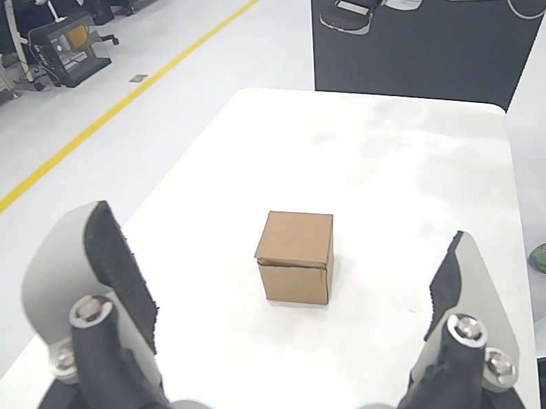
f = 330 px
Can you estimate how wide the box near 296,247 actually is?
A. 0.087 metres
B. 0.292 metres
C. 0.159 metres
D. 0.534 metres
A
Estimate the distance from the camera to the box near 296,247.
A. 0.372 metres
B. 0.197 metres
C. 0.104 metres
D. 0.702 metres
A
